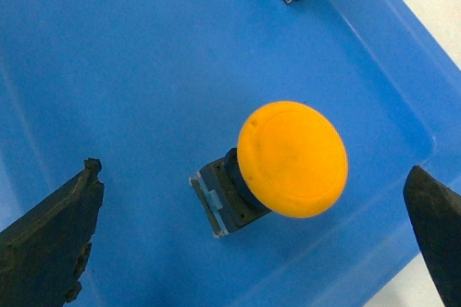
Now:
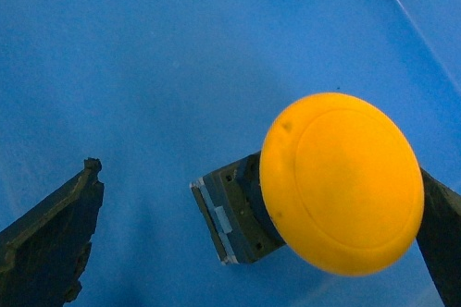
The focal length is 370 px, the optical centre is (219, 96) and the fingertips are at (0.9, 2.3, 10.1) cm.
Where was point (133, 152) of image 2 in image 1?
[144, 157]
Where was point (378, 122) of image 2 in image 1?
[315, 119]
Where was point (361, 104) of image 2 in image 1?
[303, 108]
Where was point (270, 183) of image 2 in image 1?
[243, 158]
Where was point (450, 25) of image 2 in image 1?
[394, 46]
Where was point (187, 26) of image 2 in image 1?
[181, 56]
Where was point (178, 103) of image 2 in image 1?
[177, 117]
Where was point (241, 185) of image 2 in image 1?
[227, 170]
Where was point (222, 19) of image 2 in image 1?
[209, 50]
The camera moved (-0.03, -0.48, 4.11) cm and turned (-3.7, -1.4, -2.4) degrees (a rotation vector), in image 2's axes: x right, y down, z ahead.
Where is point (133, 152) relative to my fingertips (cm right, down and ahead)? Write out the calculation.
Match in image 1: (144, 157)
Lens distortion: small
With the camera's turn undone = (144, 157) rotated by (3.7, 1.4, 2.4) degrees = (152, 130)
Shift in y = 130 - 152 = -22 px
Pixels from centre = 130 - 96 = 34 px
Depth = (focal length * move down - pixels from centre * move ahead) / shift = (370 * (-0.48) - 34 * 4.11) / (-22) = (-177.6 - 139.74) / (-22) = -317.34 / (-22) = 14.4 cm
Right of the camera = (x - centre x) * depth / focal length = (133 - 219) * 14.4 / 370 = -3.3 cm
Down from the camera = (y - centre y) * depth / focal length = (152 - 96) * 14.4 / 370 = 2.2 cm
From the fingertips = (right, down, depth) - fingertips = (-3.3, 2.2, 14.4) - (0.9, 2.3, 10.1) = (-4.2, -0.1, 4.3) cm
Between the fingers? no
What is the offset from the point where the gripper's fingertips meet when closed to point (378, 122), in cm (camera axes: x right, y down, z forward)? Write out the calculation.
Match in image 1: (315, 119)
Lens distortion: small
With the camera's turn undone = (315, 119) rotated by (3.7, 1.4, 2.4) degrees = (324, 99)
Shift in x = 324 - 378 = -54 px
Pixels from centre = 324 - 219 = 105 px
Depth = (focal length * move right - pixels from centre * move ahead) / shift = (370 * (-0.03) - 105 * 4.11) / (-54) = (-11.1 - 431.55) / (-54) = -442.65 / (-54) = 8.2 cm
Right of the camera = (x - centre x) * depth / focal length = (378 - 219) * 8.2 / 370 = 3.5 cm
Down from the camera = (y - centre y) * depth / focal length = (122 - 96) * 8.2 / 370 = 0.6 cm
From the fingertips = (right, down, depth) - fingertips = (3.5, 0.6, 8.2) - (0.9, 2.3, 10.1) = (2.6, -1.7, -1.9) cm
Between the fingers? no
